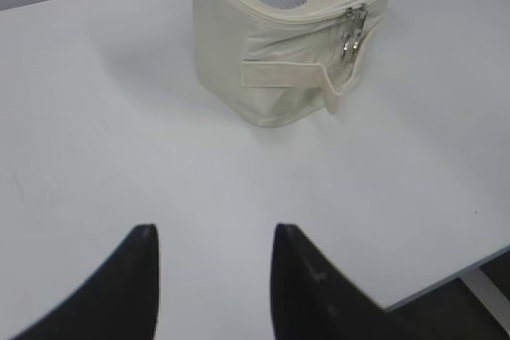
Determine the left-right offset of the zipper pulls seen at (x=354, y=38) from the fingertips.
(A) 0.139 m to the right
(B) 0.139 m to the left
A

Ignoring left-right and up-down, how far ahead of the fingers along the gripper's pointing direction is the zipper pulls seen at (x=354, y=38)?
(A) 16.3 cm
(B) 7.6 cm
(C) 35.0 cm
C

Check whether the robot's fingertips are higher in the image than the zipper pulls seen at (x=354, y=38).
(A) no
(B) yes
A

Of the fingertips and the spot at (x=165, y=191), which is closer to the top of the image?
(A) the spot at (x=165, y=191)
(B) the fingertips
A

